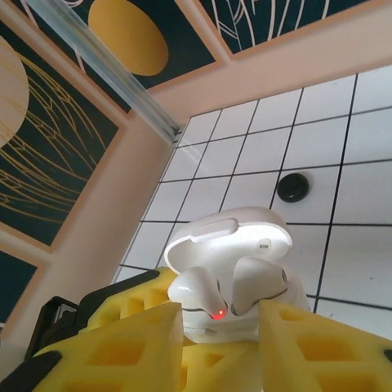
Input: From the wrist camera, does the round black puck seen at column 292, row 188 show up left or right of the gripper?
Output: right
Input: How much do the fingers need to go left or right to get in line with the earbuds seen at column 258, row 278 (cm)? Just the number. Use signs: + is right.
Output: +1.2
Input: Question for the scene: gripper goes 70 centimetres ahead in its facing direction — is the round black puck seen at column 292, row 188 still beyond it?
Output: nope
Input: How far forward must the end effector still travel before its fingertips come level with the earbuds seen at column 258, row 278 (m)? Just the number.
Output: 0.011
